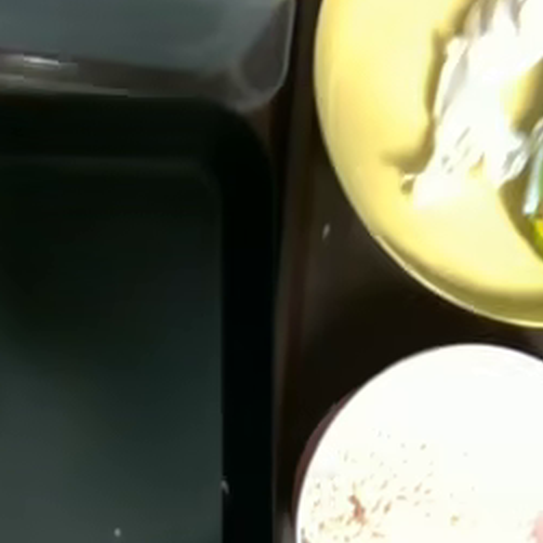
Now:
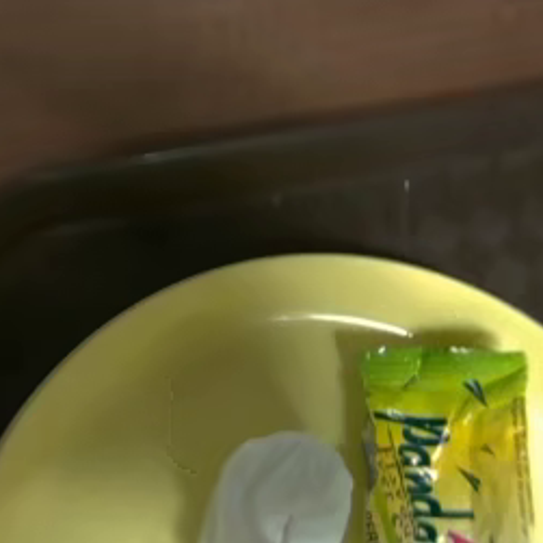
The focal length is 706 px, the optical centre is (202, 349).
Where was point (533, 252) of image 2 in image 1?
out of view
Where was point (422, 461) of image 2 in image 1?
out of view
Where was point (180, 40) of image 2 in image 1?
out of view
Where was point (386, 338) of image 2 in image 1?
out of view
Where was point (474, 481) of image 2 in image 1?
out of view
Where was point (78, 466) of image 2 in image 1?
out of view
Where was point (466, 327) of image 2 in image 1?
out of view
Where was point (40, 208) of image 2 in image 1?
out of view
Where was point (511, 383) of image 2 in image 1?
out of view
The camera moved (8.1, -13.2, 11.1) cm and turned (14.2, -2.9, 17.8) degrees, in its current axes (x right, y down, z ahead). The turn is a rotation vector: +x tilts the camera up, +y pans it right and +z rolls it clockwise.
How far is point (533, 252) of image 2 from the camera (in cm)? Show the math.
In image 1: out of view, so can't triangulate
Depth by eye: about 22.0 cm
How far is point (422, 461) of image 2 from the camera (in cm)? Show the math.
In image 1: out of view, so can't triangulate
Depth by eye: about 18.5 cm
